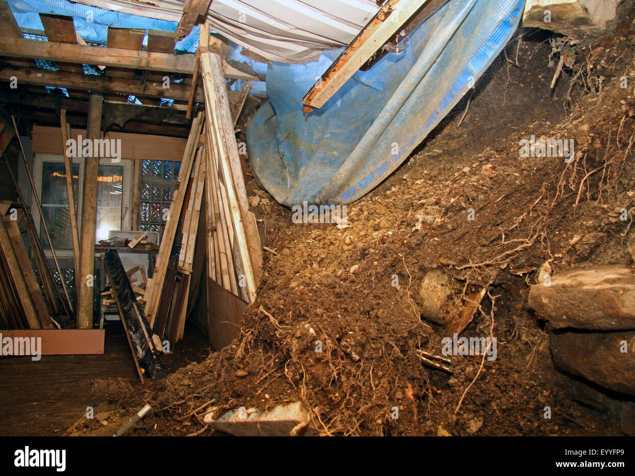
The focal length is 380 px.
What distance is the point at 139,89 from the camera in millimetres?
4416

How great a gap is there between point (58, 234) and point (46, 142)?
1.47 meters

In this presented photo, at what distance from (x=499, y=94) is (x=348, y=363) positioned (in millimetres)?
2179

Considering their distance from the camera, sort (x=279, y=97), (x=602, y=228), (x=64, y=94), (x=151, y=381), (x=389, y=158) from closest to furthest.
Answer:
(x=602, y=228)
(x=389, y=158)
(x=151, y=381)
(x=279, y=97)
(x=64, y=94)

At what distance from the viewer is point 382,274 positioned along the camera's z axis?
2152 mm

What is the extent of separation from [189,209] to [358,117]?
2635 millimetres

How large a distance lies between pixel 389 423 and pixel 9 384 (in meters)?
3.39

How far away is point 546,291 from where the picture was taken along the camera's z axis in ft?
5.75

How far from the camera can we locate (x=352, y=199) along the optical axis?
289 cm

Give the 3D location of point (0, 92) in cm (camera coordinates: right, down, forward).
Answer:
(-407, -187, 485)

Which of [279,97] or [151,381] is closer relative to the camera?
[151,381]

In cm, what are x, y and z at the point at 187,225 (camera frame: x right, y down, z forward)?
(-164, -15, 475)

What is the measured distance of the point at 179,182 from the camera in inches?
195

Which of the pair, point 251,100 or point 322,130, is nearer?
point 322,130

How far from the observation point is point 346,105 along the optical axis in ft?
10.8

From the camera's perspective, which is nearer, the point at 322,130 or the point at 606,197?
the point at 606,197

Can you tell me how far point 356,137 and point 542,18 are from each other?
4.76 feet

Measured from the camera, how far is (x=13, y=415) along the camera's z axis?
2.69 meters

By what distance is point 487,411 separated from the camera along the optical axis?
1827mm

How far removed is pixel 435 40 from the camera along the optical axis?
2370mm

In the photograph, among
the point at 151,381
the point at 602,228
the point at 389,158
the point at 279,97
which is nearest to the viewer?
the point at 602,228

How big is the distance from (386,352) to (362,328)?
172 mm

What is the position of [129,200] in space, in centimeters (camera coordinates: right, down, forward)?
(-312, -63, 625)
